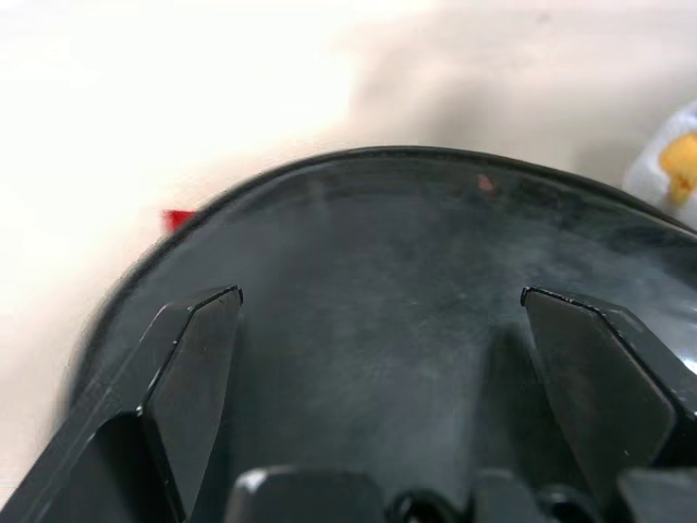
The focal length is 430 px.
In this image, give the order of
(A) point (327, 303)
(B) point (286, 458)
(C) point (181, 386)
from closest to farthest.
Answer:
1. (C) point (181, 386)
2. (B) point (286, 458)
3. (A) point (327, 303)

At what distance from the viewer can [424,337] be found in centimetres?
11.2

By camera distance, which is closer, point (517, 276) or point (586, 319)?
point (586, 319)

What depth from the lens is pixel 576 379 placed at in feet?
0.262

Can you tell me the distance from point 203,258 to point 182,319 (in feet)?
0.195

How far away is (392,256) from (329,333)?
34 mm

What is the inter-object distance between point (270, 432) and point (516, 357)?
0.062 meters

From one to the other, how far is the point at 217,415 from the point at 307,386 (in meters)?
0.025

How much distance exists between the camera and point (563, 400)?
0.274ft

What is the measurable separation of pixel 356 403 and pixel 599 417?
0.050 metres

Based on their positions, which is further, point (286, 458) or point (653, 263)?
point (653, 263)

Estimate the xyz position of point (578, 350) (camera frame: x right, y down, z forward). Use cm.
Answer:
(4.3, 1.6, 8.0)

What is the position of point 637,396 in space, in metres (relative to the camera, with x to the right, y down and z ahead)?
(0.044, 0.020, 0.065)

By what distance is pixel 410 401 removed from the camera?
3.99 inches

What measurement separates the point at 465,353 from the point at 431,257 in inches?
1.32

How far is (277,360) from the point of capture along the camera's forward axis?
110mm

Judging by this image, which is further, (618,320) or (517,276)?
(517,276)

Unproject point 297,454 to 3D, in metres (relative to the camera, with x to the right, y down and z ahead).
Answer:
(-0.011, 0.041, 0.094)

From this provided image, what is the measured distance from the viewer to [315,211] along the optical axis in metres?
0.140

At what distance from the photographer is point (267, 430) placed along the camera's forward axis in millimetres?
97

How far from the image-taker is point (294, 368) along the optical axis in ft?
0.353

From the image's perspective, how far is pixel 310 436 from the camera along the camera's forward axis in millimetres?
97

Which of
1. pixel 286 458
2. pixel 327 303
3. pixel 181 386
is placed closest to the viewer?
pixel 181 386
